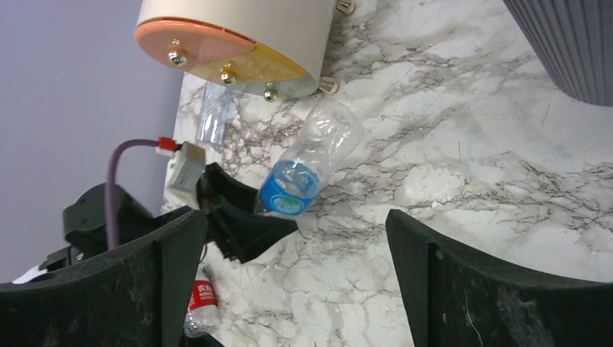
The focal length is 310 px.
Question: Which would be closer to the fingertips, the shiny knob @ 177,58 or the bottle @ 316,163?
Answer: The bottle.

